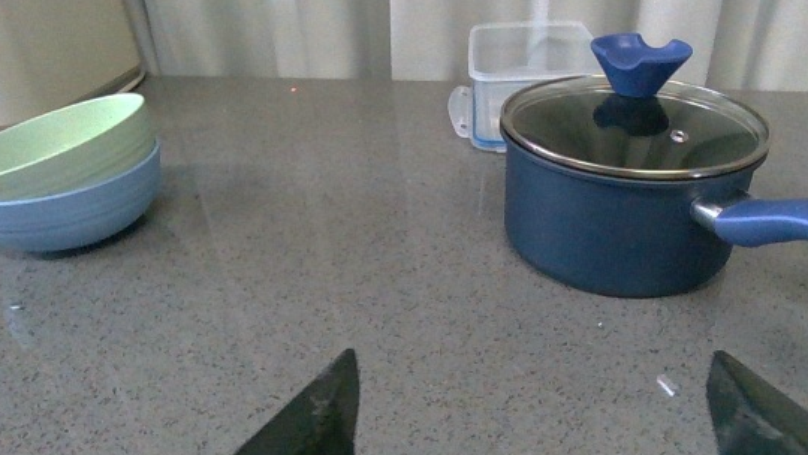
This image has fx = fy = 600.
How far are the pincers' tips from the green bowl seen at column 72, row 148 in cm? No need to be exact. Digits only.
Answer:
38
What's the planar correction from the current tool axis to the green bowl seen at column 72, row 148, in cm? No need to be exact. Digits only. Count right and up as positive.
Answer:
(-26, -7)
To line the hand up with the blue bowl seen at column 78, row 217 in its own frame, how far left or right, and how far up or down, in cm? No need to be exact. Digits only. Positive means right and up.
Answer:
(-26, -11)
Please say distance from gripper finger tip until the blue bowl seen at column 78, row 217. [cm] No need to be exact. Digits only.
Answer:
39
